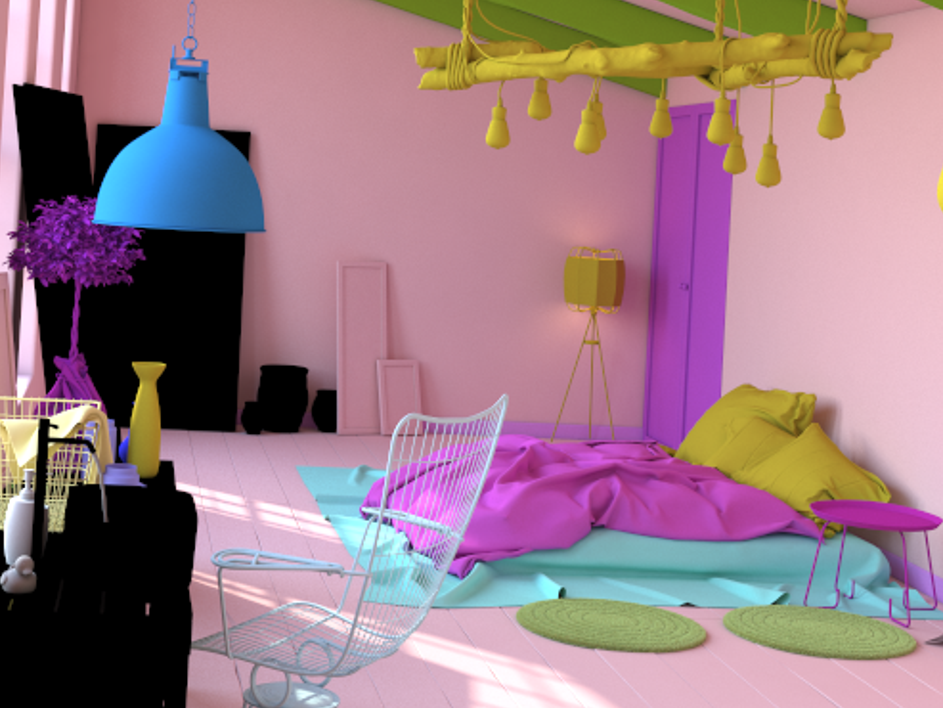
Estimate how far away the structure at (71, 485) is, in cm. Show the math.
Opposite edges: (46, 417), (36, 570)
Actual size ≈ 39.4 cm
Size in the image = √((46 − 36)² + (570 − 417)²) = 153 px
Focal length ≈ 1700 px
Depth = focal length × actual size / size in the image = 1700 × 39.4 / 153 = 437.8 cm
